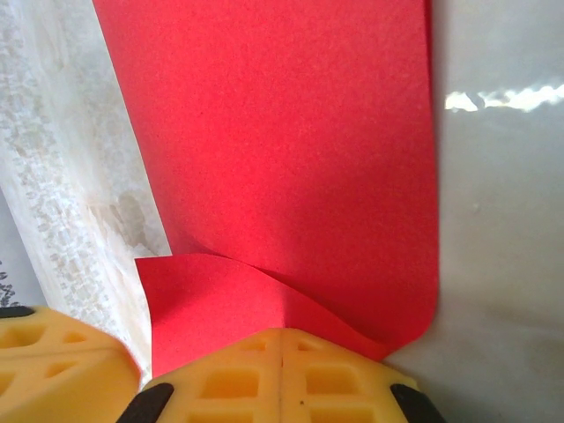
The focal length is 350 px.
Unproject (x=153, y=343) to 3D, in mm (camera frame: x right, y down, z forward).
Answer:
(-43, 43, 115)

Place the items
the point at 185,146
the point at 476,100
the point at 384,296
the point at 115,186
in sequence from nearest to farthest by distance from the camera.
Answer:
the point at 476,100, the point at 384,296, the point at 185,146, the point at 115,186

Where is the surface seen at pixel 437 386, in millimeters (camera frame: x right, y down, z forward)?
(29, 32, 65)

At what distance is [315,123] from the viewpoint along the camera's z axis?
0.064m

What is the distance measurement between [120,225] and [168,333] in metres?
0.075

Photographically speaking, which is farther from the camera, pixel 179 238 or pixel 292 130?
pixel 179 238

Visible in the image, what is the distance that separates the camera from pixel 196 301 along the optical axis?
10.8 cm

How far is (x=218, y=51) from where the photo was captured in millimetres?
76

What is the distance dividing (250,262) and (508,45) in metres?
0.071

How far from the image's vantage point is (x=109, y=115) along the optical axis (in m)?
0.133

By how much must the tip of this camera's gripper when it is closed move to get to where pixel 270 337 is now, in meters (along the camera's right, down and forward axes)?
(-0.003, -0.006, -0.009)

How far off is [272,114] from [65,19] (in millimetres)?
117

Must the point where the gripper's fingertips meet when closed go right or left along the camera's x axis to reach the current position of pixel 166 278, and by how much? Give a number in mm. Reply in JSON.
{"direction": "left", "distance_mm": 36}

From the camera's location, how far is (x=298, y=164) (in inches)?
2.77

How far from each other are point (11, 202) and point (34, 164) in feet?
0.860

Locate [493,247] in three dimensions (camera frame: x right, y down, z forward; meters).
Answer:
(0.031, 0.005, 0.050)

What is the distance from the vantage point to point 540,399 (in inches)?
2.05

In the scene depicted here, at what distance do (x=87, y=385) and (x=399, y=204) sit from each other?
80mm

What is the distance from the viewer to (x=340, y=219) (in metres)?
0.067

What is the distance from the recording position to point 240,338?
3.98 inches

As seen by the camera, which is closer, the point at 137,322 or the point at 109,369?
the point at 109,369

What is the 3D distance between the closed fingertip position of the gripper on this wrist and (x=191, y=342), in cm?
3.4

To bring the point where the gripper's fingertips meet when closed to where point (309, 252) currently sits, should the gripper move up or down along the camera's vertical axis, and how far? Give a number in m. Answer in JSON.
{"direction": "up", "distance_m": 0.027}

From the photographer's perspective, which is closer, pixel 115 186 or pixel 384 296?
pixel 384 296

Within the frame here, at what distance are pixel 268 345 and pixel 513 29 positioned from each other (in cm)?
7.2

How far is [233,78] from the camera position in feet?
0.247

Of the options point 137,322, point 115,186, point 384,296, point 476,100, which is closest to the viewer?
point 476,100
